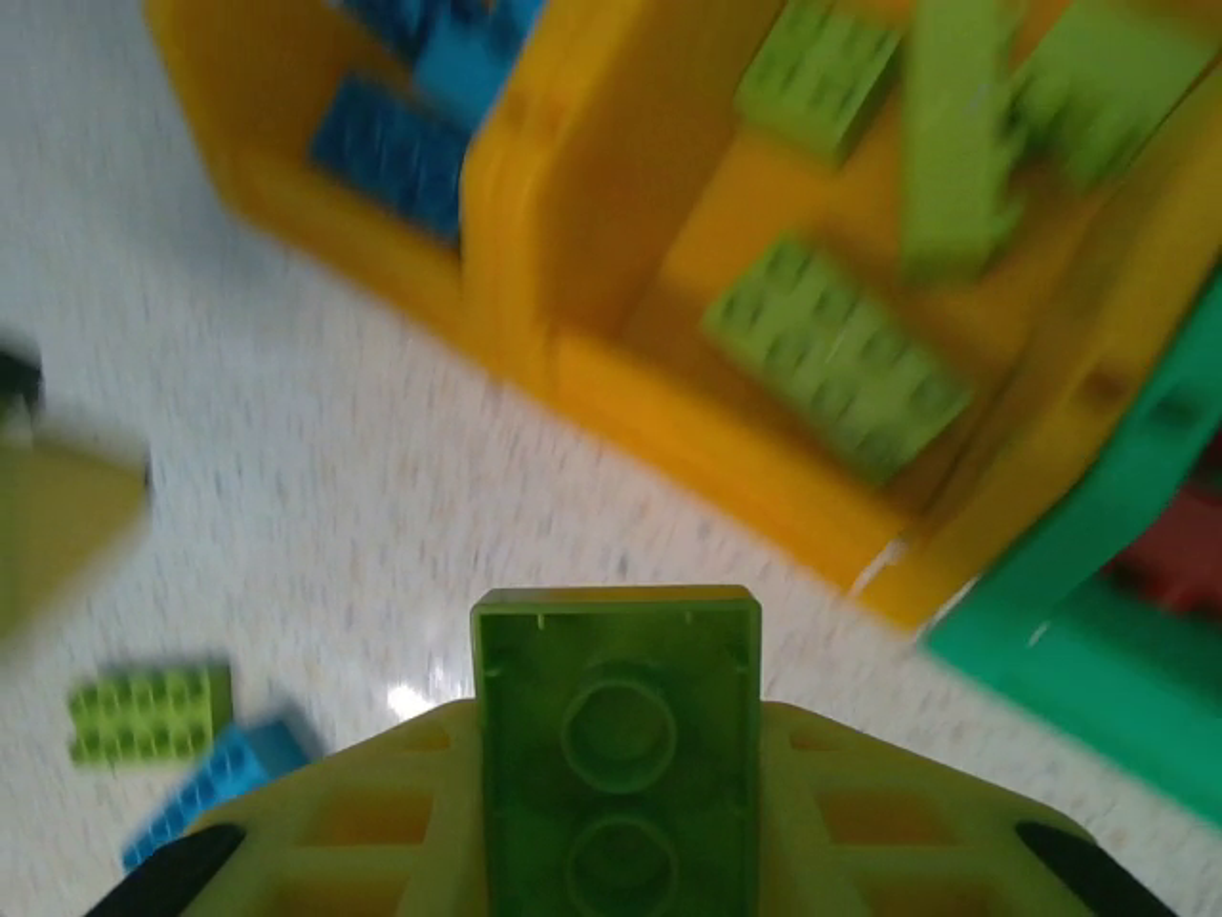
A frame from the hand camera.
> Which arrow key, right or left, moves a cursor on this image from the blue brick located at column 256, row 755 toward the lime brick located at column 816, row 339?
right
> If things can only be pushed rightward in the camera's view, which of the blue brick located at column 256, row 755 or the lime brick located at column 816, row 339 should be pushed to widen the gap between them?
the lime brick
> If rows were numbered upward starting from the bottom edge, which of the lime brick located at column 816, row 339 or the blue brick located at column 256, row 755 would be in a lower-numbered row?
the blue brick
